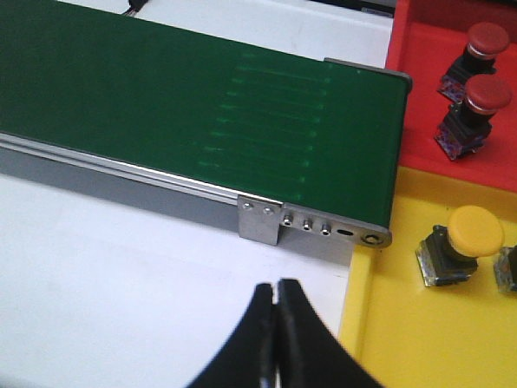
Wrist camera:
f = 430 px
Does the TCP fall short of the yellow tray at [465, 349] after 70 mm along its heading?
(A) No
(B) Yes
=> (B)
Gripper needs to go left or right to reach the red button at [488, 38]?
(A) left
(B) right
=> (B)
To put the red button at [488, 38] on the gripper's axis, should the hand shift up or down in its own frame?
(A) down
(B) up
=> (B)
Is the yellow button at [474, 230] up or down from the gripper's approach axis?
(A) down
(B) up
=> (A)
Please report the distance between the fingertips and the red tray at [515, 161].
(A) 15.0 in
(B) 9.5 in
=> (A)
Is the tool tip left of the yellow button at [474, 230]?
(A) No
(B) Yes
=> (B)
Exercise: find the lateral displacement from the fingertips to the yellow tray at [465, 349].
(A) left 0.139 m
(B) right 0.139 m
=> (B)
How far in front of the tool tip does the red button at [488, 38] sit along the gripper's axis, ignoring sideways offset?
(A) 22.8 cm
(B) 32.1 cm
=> (B)
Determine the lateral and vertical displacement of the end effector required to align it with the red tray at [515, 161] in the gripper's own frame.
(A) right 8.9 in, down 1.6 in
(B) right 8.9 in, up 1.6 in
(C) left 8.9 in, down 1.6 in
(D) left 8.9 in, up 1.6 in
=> (A)
